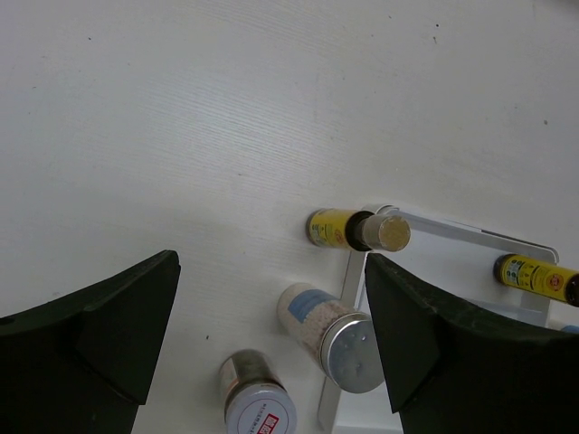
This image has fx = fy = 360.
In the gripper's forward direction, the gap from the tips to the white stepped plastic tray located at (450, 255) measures 171 millimeters.
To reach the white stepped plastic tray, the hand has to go right.
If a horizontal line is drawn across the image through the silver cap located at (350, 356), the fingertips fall above it.
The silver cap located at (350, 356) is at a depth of 261 millimeters.
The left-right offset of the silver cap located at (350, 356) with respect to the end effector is 55 millimeters to the right.
